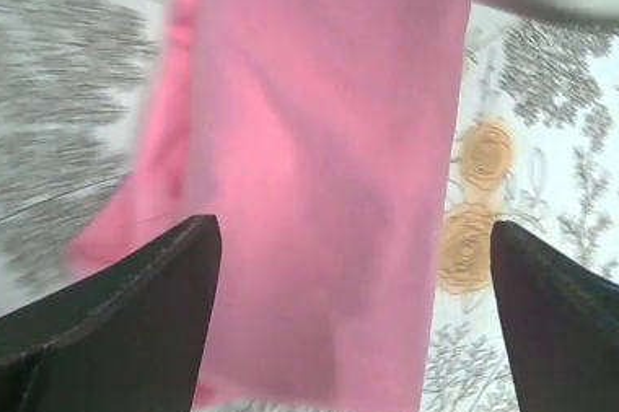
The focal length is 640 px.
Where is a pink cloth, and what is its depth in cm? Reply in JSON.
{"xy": [300, 121], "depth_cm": 20.2}
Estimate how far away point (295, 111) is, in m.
0.201
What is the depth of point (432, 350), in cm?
27.6
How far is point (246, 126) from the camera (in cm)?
20.2
